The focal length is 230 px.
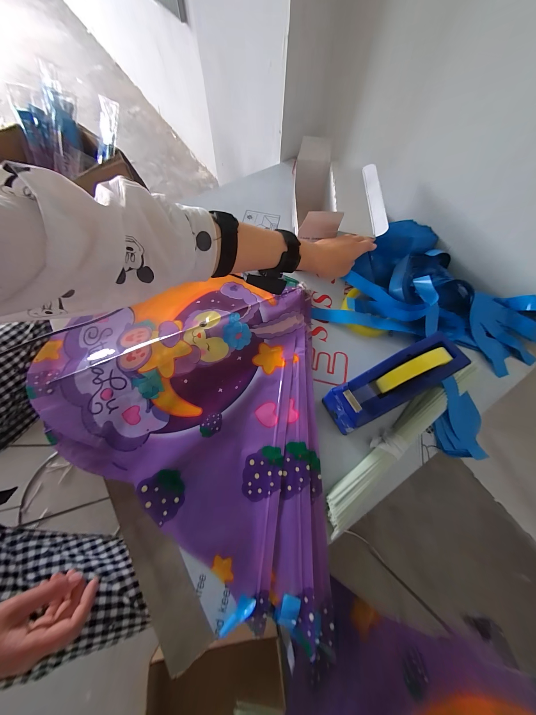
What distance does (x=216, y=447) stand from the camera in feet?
1.22

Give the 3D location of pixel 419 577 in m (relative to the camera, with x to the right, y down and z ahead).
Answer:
(0.401, 0.580, 0.595)

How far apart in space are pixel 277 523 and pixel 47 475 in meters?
0.89

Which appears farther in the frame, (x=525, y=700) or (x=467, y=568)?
(x=467, y=568)

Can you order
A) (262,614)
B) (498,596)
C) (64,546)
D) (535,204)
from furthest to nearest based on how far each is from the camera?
1. (498,596)
2. (535,204)
3. (64,546)
4. (262,614)

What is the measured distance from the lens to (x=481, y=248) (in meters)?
0.48

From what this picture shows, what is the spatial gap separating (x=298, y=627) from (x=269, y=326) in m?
0.43

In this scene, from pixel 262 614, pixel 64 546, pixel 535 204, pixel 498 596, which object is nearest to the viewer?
pixel 262 614

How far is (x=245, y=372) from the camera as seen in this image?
42.0 cm

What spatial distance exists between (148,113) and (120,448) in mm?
2212

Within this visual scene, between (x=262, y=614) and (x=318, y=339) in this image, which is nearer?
(x=262, y=614)

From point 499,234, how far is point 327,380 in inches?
18.30

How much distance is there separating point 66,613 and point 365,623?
411 millimetres

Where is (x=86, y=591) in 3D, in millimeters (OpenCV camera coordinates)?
(-231, 297, 287)

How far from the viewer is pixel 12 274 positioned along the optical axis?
6.09 inches

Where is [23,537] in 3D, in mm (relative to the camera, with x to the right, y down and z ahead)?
(-372, 273, 342)

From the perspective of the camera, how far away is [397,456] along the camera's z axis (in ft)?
1.18

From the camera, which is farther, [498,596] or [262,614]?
[498,596]

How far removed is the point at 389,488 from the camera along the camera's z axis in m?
0.36

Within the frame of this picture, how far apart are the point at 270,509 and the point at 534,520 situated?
940 mm

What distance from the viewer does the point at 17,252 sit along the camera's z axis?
0.15 meters

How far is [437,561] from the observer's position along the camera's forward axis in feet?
2.06

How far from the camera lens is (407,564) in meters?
0.63
